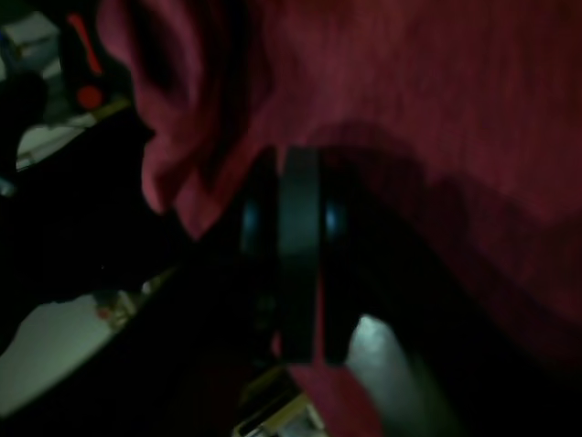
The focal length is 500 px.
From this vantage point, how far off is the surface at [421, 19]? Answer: 9.5cm
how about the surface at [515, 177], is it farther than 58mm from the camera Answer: Yep
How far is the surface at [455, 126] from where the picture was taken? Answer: 9.9cm
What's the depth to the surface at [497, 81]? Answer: 8.9cm
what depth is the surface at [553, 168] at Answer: 8.7cm
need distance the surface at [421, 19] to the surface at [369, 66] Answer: 1.6cm
